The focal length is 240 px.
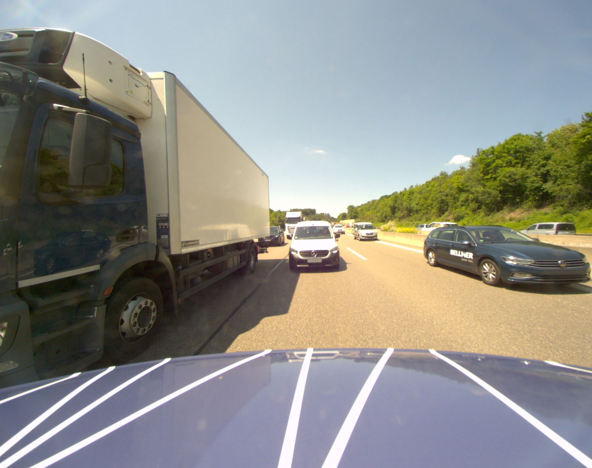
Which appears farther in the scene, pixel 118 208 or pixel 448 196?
pixel 448 196

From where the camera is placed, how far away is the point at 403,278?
7.14 meters

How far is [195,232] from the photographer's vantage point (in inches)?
170

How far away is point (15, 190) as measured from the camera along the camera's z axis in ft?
10.2

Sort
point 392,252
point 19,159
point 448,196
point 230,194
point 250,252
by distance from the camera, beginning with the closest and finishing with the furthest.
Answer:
point 19,159
point 230,194
point 250,252
point 392,252
point 448,196

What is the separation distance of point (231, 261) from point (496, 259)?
6540 millimetres

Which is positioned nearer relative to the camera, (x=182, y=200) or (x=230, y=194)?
(x=182, y=200)

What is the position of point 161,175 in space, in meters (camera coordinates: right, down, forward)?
(-2.01, -0.87, 3.68)

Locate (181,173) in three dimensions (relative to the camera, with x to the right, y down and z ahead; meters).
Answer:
(-1.85, -0.98, 3.95)

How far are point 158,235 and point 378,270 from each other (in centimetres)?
712

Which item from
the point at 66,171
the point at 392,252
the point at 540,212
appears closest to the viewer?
the point at 66,171

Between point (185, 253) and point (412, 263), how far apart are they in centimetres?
884

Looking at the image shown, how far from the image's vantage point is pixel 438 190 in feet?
211

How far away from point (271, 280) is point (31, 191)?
5.55 m

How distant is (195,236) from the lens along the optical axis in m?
4.33

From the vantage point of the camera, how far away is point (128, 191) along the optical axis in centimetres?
307

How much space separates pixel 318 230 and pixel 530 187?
46205mm

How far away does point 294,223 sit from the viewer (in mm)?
37893

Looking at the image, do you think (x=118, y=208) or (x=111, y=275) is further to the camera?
(x=118, y=208)

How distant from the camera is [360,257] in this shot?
12184 mm

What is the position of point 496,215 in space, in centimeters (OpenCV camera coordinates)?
(3749, -348, 4190)

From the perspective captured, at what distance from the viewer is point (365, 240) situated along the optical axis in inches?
931

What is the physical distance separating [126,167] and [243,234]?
162 inches
